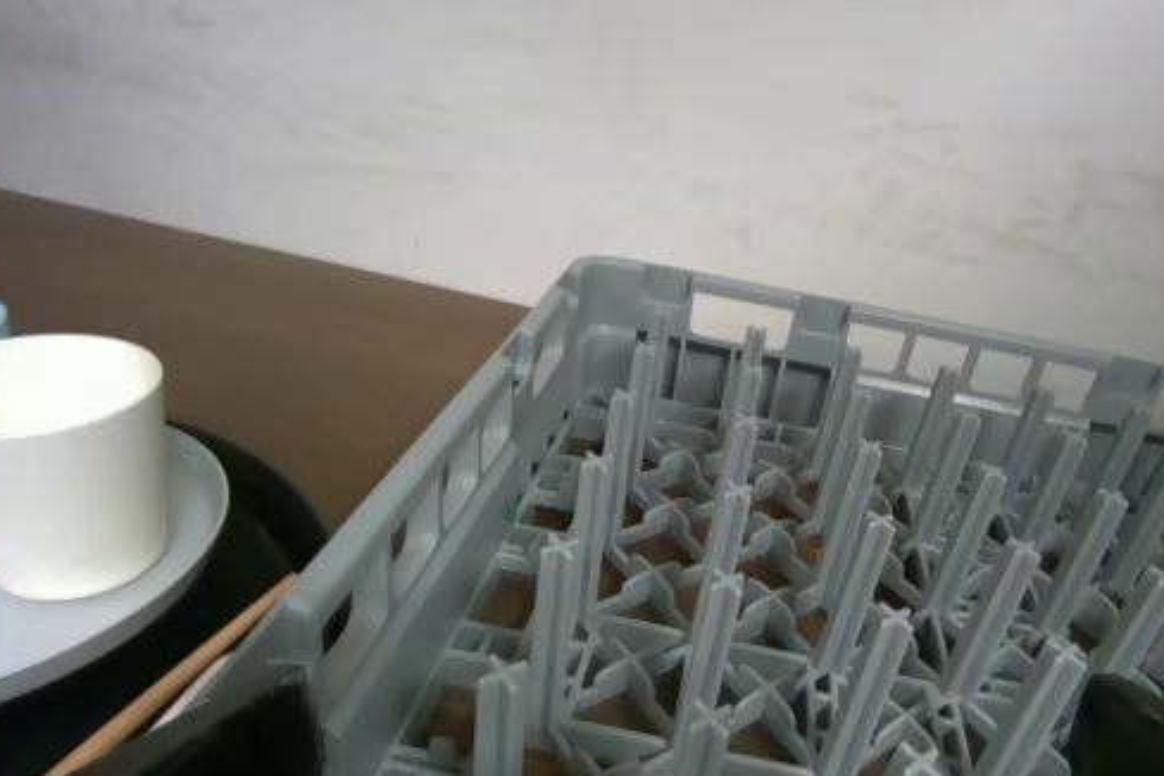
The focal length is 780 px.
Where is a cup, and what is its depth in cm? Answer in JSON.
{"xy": [51, 465], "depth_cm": 25.3}
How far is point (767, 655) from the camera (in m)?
0.316
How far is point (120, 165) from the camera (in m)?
0.662
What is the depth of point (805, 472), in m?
0.457
